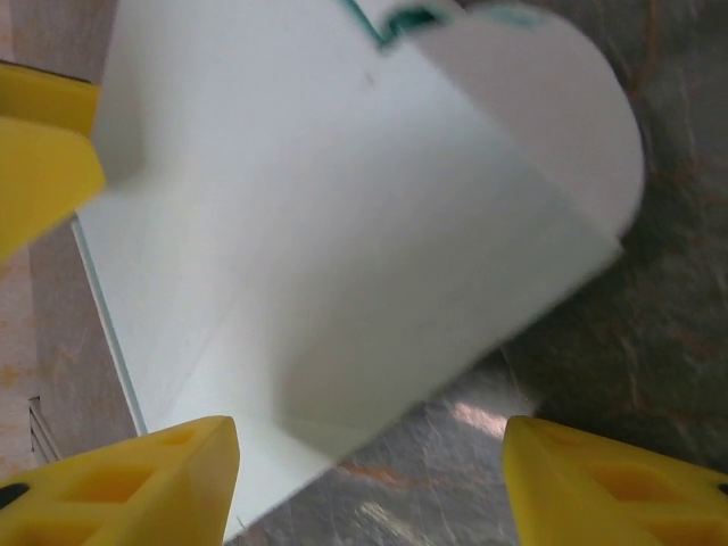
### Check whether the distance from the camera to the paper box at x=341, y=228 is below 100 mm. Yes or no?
yes

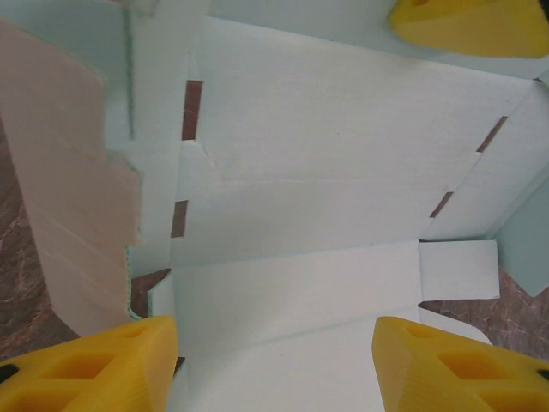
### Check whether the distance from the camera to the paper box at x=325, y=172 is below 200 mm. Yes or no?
yes

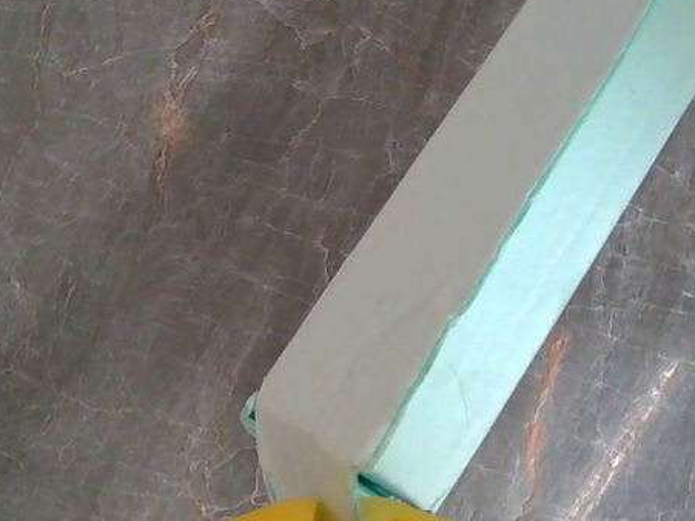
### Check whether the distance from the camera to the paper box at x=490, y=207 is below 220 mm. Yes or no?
yes

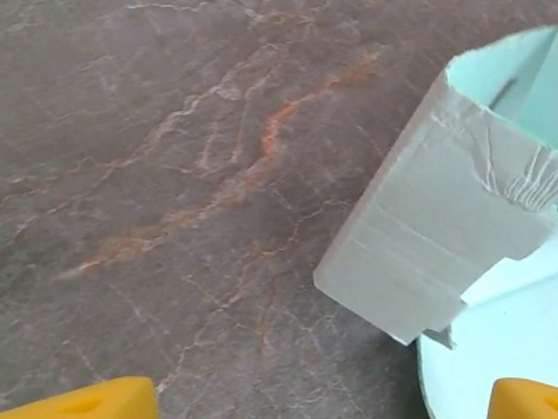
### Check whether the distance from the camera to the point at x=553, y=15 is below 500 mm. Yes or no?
yes

